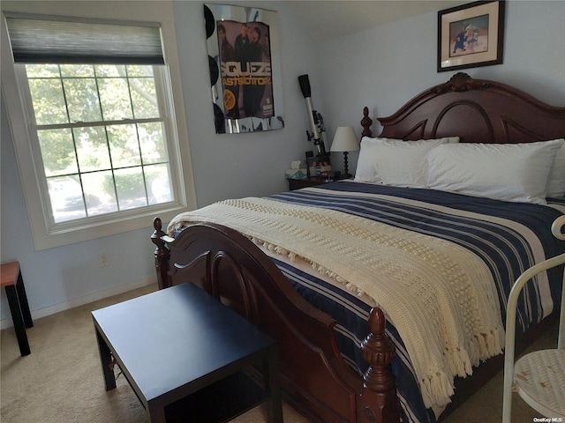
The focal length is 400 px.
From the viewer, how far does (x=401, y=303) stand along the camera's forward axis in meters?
1.25

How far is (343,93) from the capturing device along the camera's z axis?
12.8ft

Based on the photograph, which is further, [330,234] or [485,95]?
[485,95]

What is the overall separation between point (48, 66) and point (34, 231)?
3.71ft

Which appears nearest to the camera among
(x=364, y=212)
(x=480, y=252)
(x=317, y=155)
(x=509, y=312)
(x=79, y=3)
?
(x=509, y=312)

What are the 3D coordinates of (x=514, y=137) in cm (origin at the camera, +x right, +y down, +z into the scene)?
(154, -49, 264)

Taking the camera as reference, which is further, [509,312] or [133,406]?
[133,406]

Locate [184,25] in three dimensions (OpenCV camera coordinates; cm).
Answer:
(-78, -148, 314)

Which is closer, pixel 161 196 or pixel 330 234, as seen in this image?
pixel 330 234

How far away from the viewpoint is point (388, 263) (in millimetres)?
1440

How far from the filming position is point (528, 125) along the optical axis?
2.57 meters

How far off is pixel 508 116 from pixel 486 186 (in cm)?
65

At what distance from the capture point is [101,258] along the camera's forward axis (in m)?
3.01

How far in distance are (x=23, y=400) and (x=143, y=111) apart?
2.10 metres

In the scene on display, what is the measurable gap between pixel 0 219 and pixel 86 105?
3.19 feet

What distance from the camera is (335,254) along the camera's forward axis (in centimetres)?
153

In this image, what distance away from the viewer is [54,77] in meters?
2.74

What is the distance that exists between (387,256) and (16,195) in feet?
8.06

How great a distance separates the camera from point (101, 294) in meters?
3.04

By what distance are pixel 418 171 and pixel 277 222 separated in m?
1.31

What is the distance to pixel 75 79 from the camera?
281 cm

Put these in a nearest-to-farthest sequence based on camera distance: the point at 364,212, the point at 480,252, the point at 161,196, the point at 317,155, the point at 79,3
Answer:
the point at 480,252
the point at 364,212
the point at 79,3
the point at 161,196
the point at 317,155

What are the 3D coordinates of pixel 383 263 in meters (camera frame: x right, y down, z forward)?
(0.37, 0.19, 1.44)
